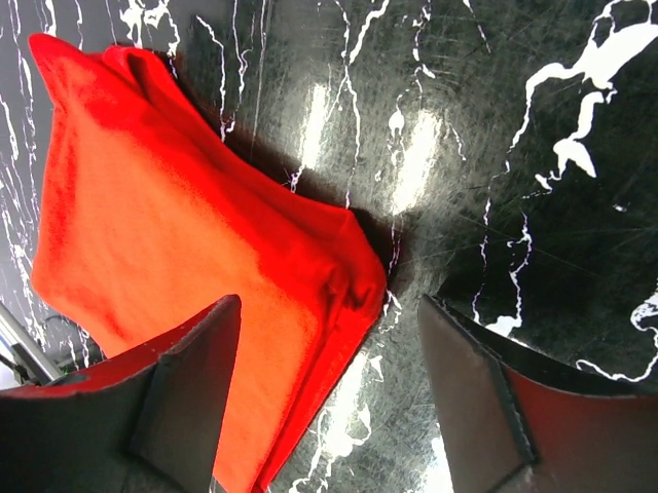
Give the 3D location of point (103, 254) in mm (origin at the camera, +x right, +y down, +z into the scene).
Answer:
(-148, 2, 257)

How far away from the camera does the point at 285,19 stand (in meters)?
0.16

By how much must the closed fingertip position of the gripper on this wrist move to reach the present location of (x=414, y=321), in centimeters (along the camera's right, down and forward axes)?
(3.5, 0.9, 1.4)

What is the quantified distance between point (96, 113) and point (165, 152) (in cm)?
5.4

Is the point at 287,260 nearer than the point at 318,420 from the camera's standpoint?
Yes

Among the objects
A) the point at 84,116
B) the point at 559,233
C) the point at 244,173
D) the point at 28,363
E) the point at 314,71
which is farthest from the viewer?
the point at 28,363

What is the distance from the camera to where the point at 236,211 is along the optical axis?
0.552 feet

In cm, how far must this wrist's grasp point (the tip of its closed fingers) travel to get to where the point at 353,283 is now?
1.5

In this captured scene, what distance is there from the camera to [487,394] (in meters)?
0.09

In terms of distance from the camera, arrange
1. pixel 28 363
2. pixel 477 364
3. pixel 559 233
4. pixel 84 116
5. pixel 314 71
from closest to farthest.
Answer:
pixel 477 364, pixel 559 233, pixel 314 71, pixel 84 116, pixel 28 363

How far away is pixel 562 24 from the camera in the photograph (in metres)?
0.11

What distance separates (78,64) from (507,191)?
220 mm

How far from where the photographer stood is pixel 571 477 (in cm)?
6.0

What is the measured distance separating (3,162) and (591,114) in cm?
49.5

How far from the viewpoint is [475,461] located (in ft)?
0.30

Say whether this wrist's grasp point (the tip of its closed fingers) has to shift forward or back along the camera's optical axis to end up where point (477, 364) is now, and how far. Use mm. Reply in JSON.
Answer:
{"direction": "back", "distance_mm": 58}

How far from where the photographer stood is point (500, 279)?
137mm

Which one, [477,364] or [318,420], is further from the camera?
[318,420]

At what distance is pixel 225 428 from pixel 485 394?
19.2 centimetres

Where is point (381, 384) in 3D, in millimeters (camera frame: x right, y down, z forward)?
(22, 61, 184)

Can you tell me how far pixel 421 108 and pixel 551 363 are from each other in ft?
0.29

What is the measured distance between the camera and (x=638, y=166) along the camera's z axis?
10.6 cm

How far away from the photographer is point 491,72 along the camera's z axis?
0.393ft

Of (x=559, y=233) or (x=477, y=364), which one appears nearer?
(x=477, y=364)

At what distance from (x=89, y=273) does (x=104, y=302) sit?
0.02 metres

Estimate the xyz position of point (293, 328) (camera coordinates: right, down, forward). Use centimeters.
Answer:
(-1.6, 3.1, 16.4)

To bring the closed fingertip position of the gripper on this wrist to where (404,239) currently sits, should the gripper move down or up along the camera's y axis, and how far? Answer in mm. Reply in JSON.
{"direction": "up", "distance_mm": 24}
